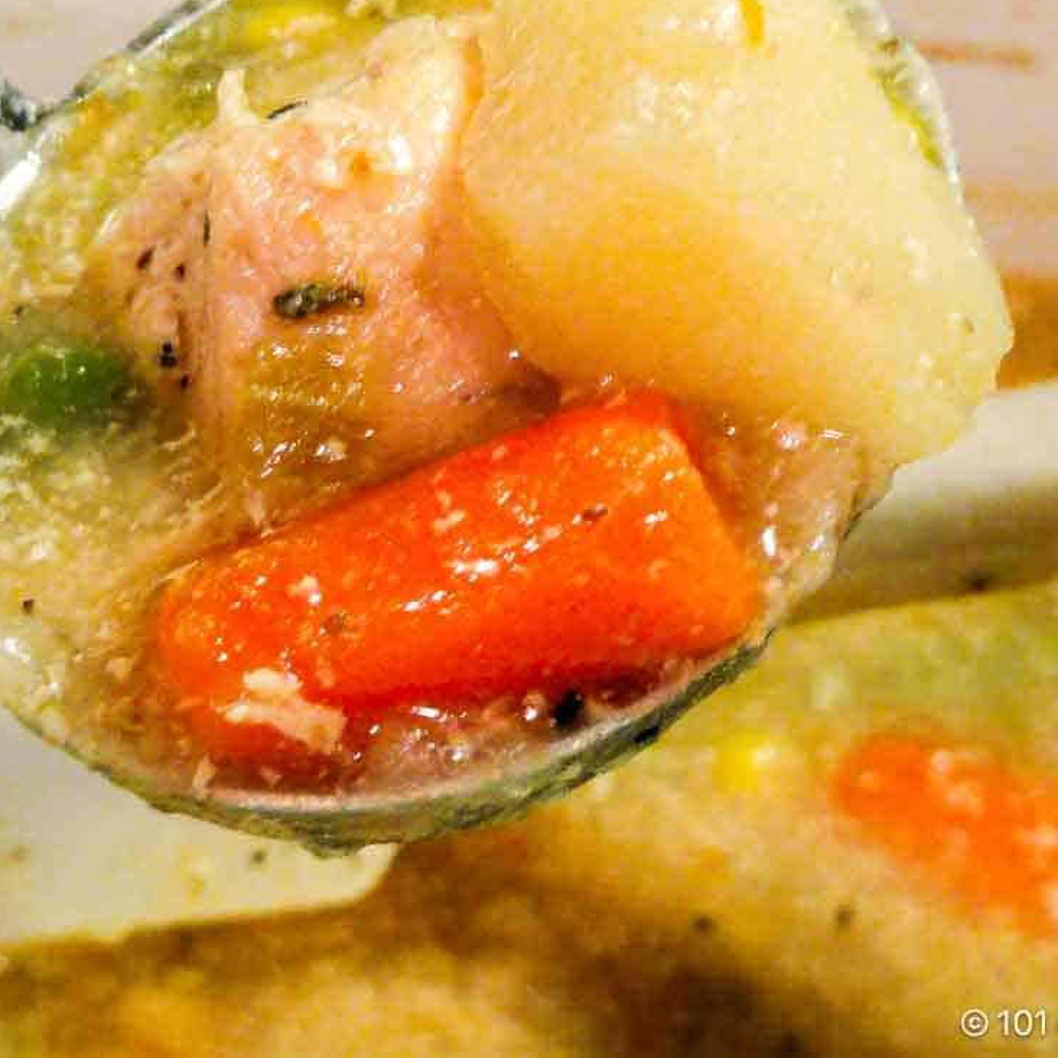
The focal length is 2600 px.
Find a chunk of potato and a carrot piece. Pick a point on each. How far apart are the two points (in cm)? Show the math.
Chunk of potato: pixel (719, 189), depth ≈ 14.9 cm
Carrot piece: pixel (459, 582), depth ≈ 15.3 cm
Gap in the image plane ≈ 2.7 cm
Depth gap = 15.3 - 14.9 = 0.4 cm
Straight-line distance = √(gap in the image plane² + depth gap²) = √(2.7² + 0.4²) = 2.7 cm
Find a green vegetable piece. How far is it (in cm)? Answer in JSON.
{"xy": [62, 386], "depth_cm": 17.0}
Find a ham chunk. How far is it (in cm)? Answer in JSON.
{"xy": [319, 276], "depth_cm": 16.1}
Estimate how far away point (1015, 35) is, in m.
0.237
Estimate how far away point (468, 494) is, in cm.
15.4
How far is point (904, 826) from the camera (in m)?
0.229
